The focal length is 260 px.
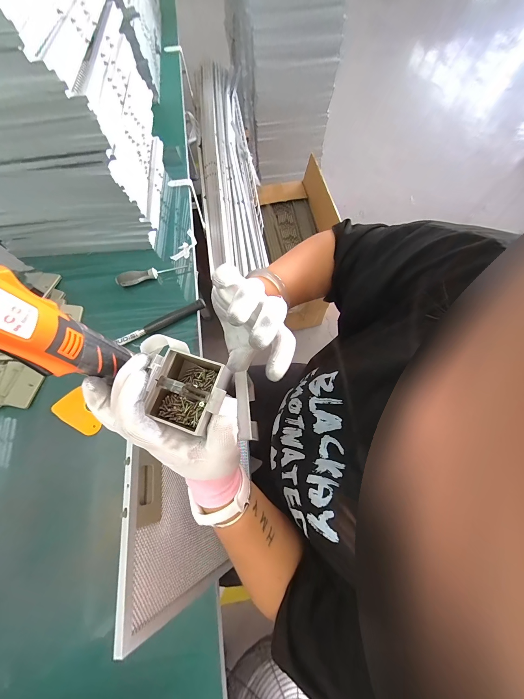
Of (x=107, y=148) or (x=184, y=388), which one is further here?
(x=107, y=148)

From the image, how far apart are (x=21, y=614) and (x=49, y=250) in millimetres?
990

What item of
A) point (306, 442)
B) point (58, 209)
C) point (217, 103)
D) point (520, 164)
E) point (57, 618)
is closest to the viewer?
point (306, 442)

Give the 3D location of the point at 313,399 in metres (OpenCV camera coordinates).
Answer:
(0.065, 0.063, 0.333)

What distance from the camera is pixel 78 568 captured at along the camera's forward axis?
0.87 meters

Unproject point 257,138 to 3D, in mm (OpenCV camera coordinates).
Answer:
(-23, -1050, 1311)

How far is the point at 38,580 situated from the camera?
779 mm

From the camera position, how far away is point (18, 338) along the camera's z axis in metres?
0.16

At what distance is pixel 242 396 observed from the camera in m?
0.23

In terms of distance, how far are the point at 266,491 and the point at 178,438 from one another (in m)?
0.49

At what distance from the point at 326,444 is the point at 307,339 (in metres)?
1.03

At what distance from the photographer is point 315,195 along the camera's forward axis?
3.570ft

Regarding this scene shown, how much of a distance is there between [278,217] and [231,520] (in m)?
1.16

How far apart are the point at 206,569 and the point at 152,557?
104 millimetres

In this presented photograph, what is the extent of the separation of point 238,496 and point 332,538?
0.10 meters

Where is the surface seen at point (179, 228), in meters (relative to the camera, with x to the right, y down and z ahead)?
(-0.237, -0.350, 0.762)

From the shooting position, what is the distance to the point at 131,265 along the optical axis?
685mm

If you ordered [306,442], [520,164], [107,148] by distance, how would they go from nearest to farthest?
[306,442]
[107,148]
[520,164]

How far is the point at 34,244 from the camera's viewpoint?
598mm

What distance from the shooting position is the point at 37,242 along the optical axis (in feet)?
1.95

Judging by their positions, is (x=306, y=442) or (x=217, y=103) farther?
(x=217, y=103)

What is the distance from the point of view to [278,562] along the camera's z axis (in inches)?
11.69

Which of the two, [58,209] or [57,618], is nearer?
[58,209]
